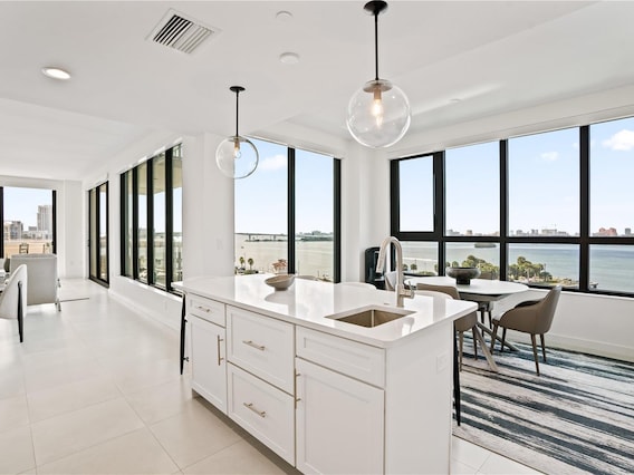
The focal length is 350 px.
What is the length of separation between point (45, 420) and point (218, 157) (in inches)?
91.0

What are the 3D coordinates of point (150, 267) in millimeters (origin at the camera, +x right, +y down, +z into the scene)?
(-2655, 472, 5586)

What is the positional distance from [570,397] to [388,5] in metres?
3.14

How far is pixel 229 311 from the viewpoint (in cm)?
222

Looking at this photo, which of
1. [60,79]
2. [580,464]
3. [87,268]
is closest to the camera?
[580,464]

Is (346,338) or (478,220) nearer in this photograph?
(346,338)

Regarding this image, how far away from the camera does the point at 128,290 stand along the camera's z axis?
618 centimetres

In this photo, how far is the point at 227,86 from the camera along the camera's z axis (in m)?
2.80

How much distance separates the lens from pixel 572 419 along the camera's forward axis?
2.42m

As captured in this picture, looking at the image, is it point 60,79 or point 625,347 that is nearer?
point 60,79

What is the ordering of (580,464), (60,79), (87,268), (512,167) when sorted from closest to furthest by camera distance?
1. (580,464)
2. (60,79)
3. (512,167)
4. (87,268)

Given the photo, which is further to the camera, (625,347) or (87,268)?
(87,268)

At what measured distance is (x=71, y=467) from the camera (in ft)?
6.41

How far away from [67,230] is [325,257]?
8.05 metres

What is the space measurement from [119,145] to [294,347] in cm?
585

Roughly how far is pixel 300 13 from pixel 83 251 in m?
10.6

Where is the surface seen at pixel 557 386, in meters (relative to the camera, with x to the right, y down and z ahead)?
(2.06, 1.28, 2.96)

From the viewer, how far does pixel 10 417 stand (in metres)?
2.47

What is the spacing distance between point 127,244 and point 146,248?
1111 millimetres

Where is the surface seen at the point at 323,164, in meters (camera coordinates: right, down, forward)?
(0.10, -1.18, 5.62)

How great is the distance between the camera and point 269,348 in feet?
6.21

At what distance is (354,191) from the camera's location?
577cm

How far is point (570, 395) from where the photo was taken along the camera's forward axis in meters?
2.80
